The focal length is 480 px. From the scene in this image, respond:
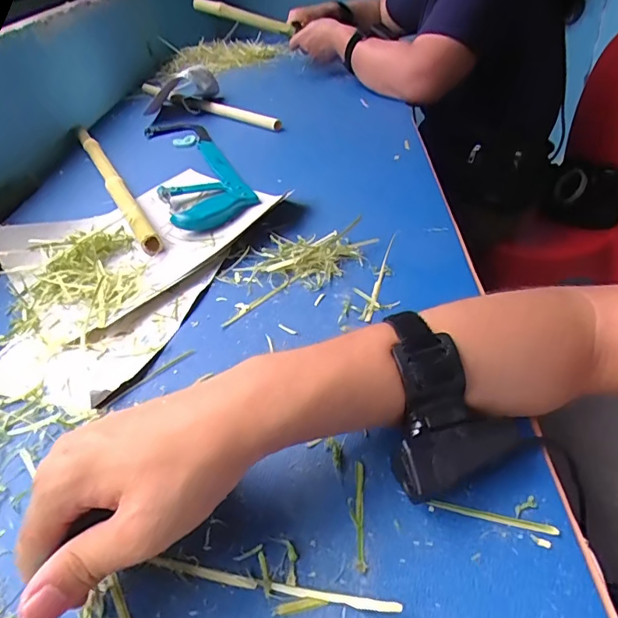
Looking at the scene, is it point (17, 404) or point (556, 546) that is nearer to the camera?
point (556, 546)

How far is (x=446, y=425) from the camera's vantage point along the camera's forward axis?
0.273m

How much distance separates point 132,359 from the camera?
0.394 metres

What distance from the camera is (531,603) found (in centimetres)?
23.6

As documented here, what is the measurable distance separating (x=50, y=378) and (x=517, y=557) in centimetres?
35.7

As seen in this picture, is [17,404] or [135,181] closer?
[17,404]

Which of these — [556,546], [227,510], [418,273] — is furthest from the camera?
[418,273]

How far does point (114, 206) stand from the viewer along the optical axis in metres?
0.622

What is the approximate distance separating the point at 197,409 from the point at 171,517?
51 millimetres

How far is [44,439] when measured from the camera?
35.0cm

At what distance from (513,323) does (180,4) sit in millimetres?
1360

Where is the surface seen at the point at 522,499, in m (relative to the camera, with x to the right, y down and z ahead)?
(0.124, 0.110, 0.276)

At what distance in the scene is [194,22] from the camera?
125.4 centimetres

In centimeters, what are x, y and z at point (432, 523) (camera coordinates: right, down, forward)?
(7.0, 12.2, 27.2)

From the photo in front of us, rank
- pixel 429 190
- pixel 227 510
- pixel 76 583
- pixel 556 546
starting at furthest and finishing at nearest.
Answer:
1. pixel 429 190
2. pixel 227 510
3. pixel 556 546
4. pixel 76 583

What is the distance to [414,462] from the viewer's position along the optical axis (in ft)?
0.852

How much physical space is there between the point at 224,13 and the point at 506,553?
102.9 cm

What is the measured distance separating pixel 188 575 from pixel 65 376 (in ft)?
0.660

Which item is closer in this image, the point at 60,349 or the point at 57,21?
the point at 60,349

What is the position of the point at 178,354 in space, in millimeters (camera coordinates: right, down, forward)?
(-111, 38, 404)

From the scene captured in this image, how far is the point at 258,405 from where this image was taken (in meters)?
0.242

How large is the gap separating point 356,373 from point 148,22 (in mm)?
1249

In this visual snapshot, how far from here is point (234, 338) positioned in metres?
0.411
